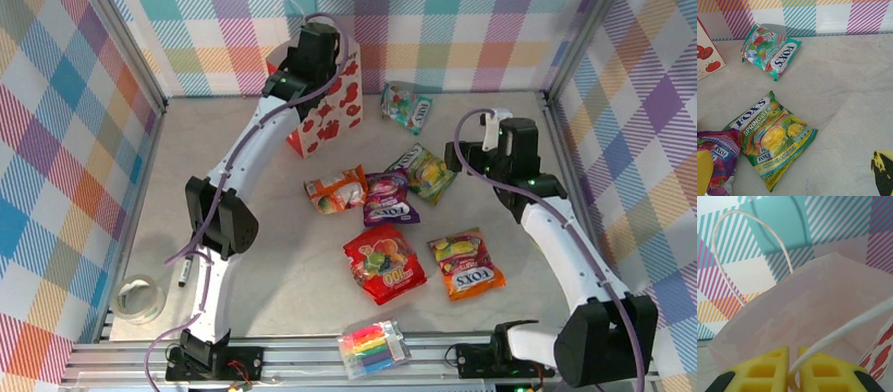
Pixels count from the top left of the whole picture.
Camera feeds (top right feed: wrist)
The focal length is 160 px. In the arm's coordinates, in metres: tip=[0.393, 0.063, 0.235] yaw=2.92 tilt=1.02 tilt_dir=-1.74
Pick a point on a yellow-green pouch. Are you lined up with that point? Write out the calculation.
Yellow-green pouch: pixel (772, 141)
Where the gripper would land if lowered vertically: (802, 185)
Error right in the picture ≈ -0.050 m
Error up in the picture ≈ 0.072 m
Picture right, in the arm's axes = (cos(yaw), sin(yaw)) = (cos(2.92), sin(2.92)) = (-0.976, 0.220)
Picture up, in the arm's axes = (-sin(yaw), cos(yaw)) = (-0.220, -0.976)
Move = error right × picture right + error up × picture up = -0.050 × (-0.976, 0.220) + 0.072 × (-0.220, -0.976) = (0.033, -0.081) m
Target = tip + move = (0.393, 0.063) + (0.033, -0.081) = (0.426, -0.018) m
Length of the move = √(0.033² + (-0.081)²) = 0.087 m
Lined up (within 0.02 m)? 0.087 ≥ 0.02, so no
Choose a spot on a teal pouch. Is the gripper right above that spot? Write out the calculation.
Teal pouch: pixel (771, 51)
Where the gripper would land if lowered vertically: (802, 185)
Error right in the picture ≈ -0.062 m
Error up in the picture ≈ 0.295 m
Picture right, in the arm's axes = (cos(yaw), sin(yaw)) = (cos(2.92), sin(2.92)) = (-0.976, 0.220)
Picture up, in the arm's axes = (-sin(yaw), cos(yaw)) = (-0.220, -0.976)
Move = error right × picture right + error up × picture up = -0.062 × (-0.976, 0.220) + 0.295 × (-0.220, -0.976) = (-0.004, -0.302) m
Target = tip + move = (0.393, 0.063) + (-0.004, -0.302) = (0.389, -0.239) m
Length of the move = √((-0.004)² + (-0.302)²) = 0.302 m
Lined up (within 0.02 m)? 0.302 ≥ 0.02, so no
